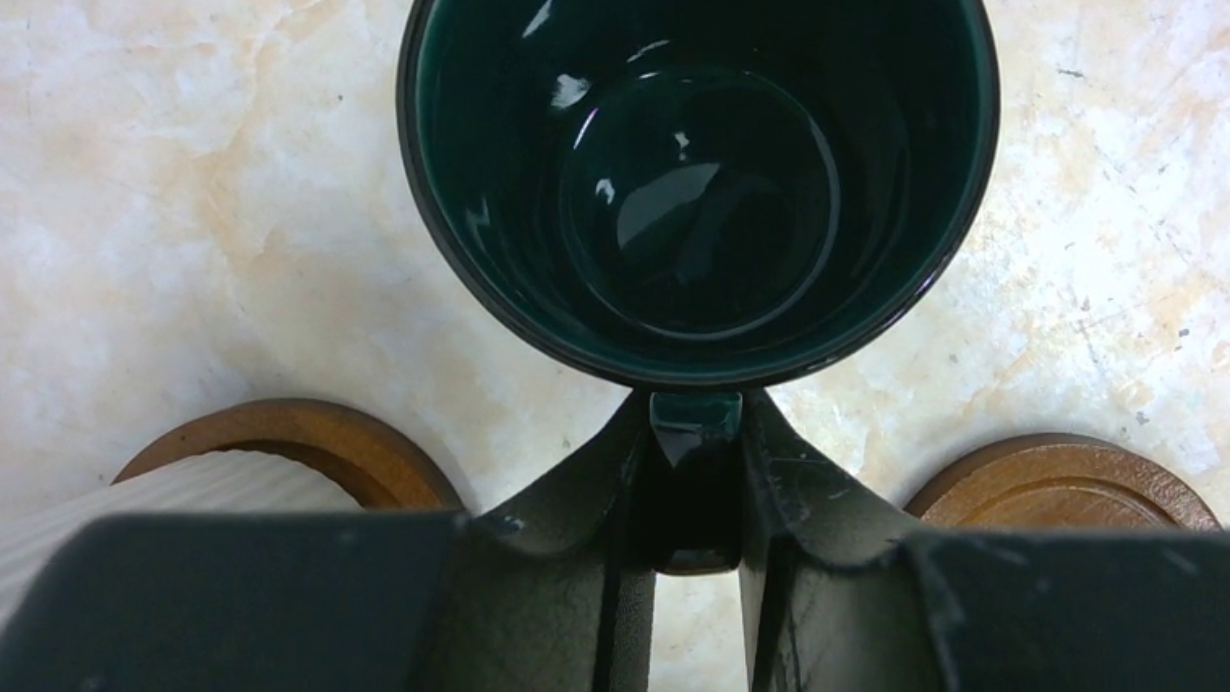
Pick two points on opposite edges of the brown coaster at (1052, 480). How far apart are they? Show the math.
Real span ≈ 7.4 cm
Edge pixels: (932, 479), (1182, 482)
Span in pixels = √((1182 - 932)² + (482 - 479)²) = 250 px
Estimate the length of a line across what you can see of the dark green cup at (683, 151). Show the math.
Real span ≈ 8.7 cm
Edge pixels: (404, 151), (992, 151)
Span in pixels = 992 - 404 = 588 px
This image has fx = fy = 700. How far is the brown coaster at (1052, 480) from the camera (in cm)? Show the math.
Distance from the camera = focal length × real span / span in pixels = 700 × 7.4 / 250 = 20.7 cm
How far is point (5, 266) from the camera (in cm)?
19.7
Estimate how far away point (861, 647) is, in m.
0.04
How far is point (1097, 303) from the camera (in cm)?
20.7
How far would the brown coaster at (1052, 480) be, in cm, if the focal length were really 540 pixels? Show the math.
Distance from the camera = focal length × real span / span in pixels = 540 × 7.4 / 250 = 16.0 cm
